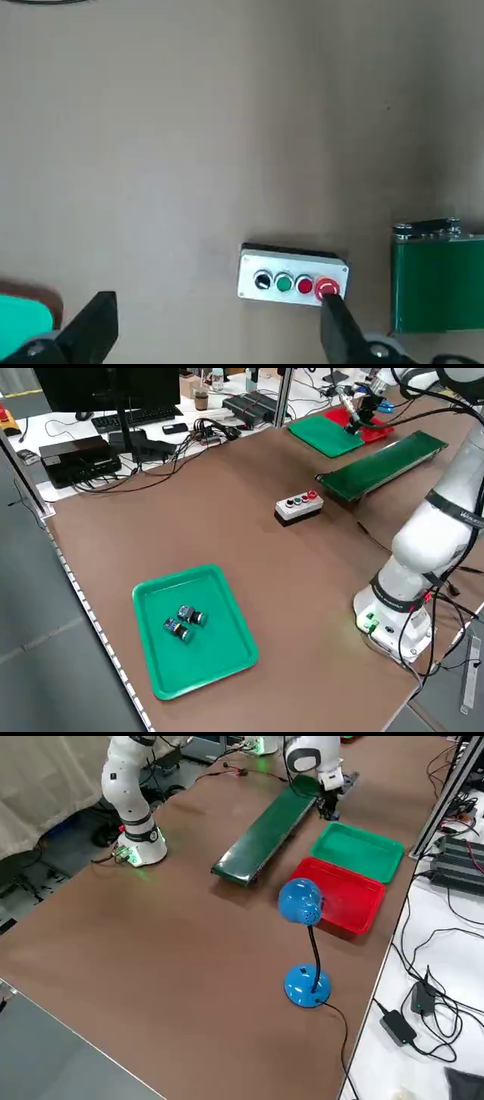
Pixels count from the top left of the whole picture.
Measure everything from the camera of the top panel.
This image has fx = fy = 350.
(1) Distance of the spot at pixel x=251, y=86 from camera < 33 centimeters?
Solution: No.
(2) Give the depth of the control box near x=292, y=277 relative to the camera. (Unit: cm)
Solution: 54.0 centimeters.
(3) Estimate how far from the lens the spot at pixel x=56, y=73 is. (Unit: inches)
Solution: 22.3 inches.
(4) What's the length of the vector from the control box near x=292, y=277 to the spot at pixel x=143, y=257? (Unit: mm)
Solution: 260 millimeters.
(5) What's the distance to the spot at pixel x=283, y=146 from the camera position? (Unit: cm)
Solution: 59.0 centimeters.
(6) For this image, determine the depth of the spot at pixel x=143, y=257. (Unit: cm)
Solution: 60.4 centimeters.
